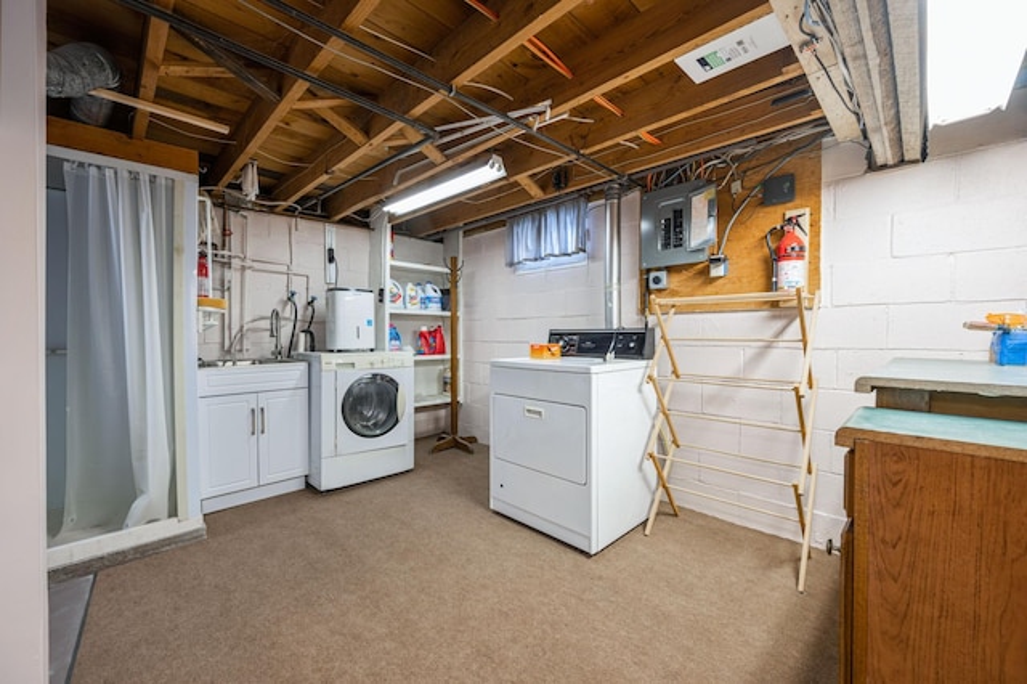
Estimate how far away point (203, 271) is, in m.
2.875
